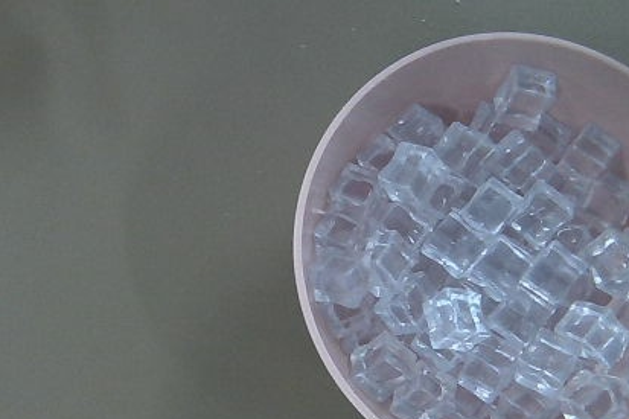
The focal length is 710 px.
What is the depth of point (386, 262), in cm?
33.6
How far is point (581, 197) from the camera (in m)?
0.35
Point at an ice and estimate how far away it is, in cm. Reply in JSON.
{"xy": [593, 398], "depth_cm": 32.5}
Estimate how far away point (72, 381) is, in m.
0.37
